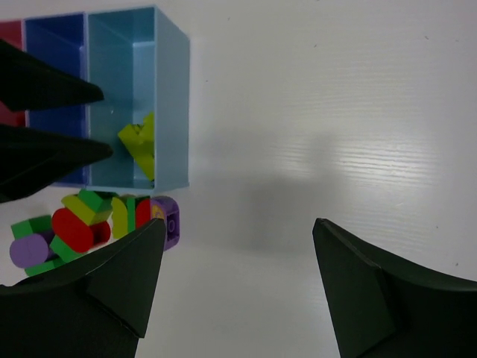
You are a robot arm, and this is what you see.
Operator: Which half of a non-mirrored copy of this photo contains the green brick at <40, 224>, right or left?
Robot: left
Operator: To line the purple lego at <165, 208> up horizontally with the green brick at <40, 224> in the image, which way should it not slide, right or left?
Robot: right
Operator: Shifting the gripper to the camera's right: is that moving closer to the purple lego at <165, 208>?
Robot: no
